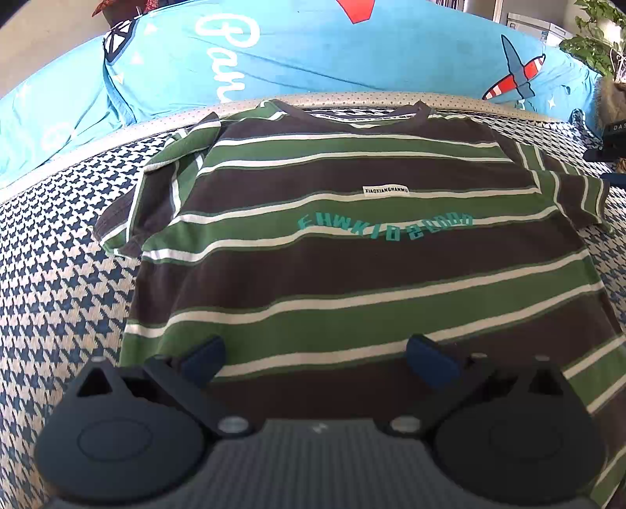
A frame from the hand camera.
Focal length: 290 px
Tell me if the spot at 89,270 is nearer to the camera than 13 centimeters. No
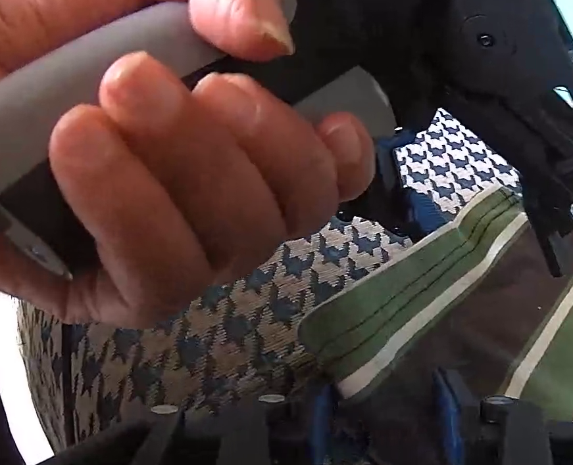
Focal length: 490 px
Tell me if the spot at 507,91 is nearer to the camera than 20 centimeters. Yes
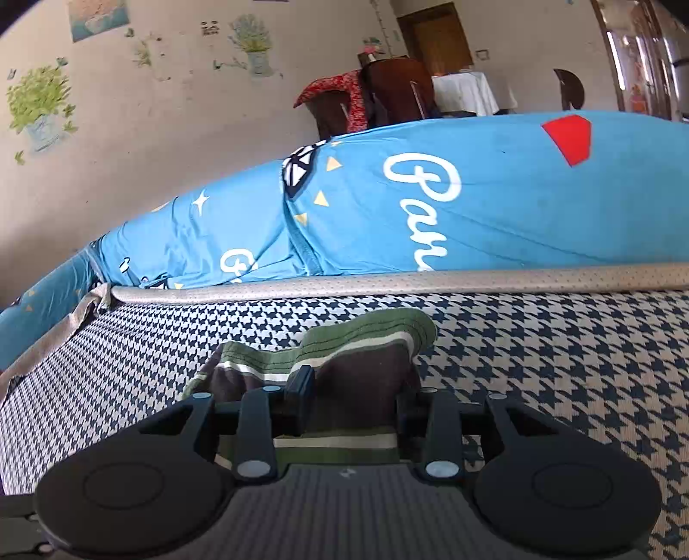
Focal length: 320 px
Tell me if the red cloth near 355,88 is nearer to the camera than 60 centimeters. No
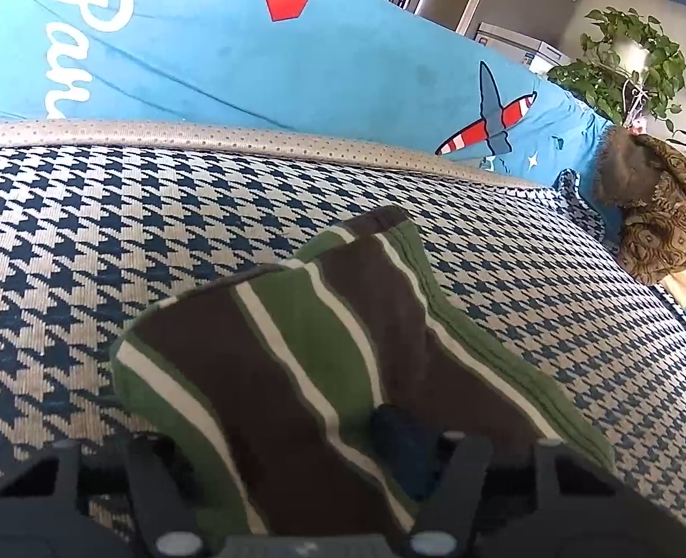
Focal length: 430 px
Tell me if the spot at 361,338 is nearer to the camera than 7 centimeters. No
